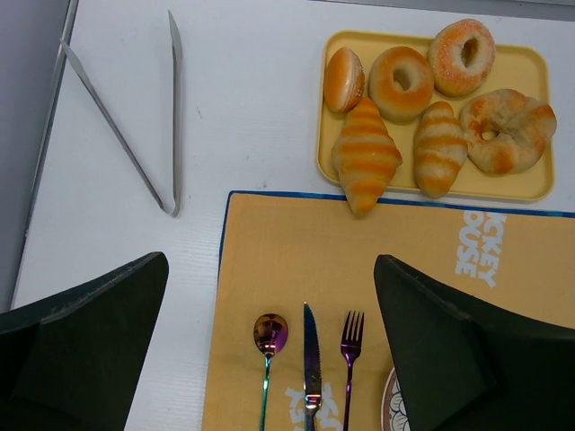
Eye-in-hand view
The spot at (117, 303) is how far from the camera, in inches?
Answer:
4.2 in
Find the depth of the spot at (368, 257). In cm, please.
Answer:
43.0 cm
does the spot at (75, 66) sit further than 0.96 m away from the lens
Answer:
no
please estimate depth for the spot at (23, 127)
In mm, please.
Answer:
452 mm
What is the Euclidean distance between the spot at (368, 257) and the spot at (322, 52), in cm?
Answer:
28.3 cm
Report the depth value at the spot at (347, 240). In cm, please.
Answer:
43.3 cm
